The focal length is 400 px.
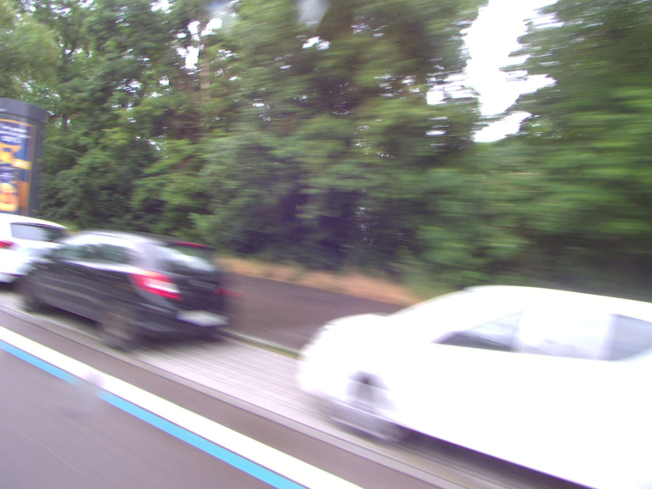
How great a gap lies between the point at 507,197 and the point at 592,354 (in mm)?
7573

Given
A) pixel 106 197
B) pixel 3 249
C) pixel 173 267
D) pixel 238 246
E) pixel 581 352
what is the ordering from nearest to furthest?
pixel 581 352 → pixel 173 267 → pixel 3 249 → pixel 238 246 → pixel 106 197

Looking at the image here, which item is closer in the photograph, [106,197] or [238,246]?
[238,246]

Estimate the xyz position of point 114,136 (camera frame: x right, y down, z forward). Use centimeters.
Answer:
(-949, -465, 1811)

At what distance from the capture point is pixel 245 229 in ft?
49.0

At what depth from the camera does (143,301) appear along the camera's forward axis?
16.0 feet

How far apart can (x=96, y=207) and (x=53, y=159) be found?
9.60 meters

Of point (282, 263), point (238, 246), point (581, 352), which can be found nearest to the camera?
point (581, 352)

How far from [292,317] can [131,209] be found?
14.3 meters

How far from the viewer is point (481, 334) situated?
3.17 meters

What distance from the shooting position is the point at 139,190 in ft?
59.1

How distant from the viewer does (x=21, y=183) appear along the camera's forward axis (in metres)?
13.7

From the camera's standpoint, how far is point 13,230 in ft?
24.9

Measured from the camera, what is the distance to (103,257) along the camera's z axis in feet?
21.5

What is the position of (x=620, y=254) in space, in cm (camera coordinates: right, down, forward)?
(631, 20, 866)

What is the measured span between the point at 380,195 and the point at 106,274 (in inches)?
257

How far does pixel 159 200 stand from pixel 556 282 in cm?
1626

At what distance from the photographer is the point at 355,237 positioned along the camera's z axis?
39.8ft

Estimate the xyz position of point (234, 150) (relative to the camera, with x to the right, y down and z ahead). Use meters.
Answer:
(-2.57, -2.54, 11.32)

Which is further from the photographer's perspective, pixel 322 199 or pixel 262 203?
pixel 262 203

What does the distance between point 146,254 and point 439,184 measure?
7.43m

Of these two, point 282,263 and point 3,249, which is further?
point 282,263

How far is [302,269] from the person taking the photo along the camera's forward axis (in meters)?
13.0
